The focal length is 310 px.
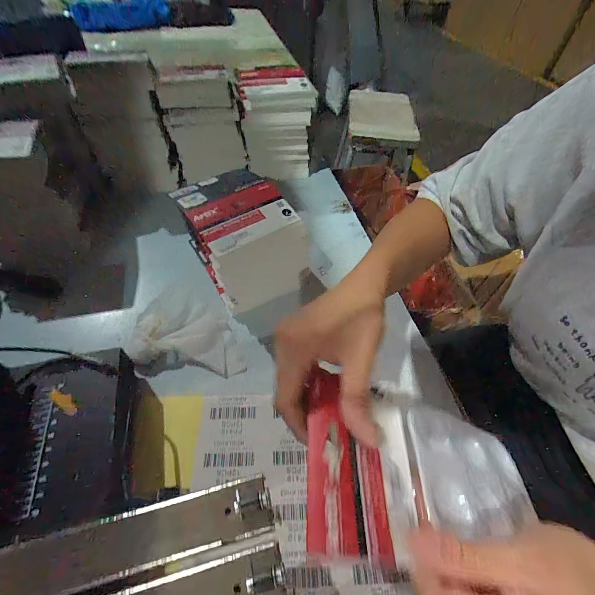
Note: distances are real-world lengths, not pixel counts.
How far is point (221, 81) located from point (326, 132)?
0.18 metres

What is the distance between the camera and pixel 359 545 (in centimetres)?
15.6

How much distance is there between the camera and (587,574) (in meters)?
0.14

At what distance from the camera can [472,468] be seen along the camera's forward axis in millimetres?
228

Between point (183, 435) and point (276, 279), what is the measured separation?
0.19 meters

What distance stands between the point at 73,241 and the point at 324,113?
0.40m

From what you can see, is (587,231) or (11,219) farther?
(11,219)

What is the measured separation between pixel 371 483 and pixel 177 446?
0.18m

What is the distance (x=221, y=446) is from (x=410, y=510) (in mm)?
170

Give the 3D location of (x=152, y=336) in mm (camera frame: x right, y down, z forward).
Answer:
(-152, 41, 326)

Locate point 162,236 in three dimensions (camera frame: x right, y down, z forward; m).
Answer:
(-0.191, -0.087, 0.442)

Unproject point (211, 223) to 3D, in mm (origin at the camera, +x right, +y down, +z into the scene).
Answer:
(-85, -73, 308)

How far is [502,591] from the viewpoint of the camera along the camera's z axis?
0.14 m

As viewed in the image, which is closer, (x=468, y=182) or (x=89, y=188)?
(x=468, y=182)

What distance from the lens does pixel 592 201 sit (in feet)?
0.67

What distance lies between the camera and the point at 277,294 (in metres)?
0.38

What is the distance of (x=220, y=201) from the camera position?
12.87 inches

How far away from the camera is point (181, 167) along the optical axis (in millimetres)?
501

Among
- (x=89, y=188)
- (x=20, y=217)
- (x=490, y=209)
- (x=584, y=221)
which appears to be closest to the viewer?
(x=584, y=221)

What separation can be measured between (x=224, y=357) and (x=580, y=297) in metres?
0.31

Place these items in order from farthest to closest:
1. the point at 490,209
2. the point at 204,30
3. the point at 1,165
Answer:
the point at 204,30, the point at 1,165, the point at 490,209

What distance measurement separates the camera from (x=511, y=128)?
253 millimetres

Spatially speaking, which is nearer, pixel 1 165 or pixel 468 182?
pixel 468 182
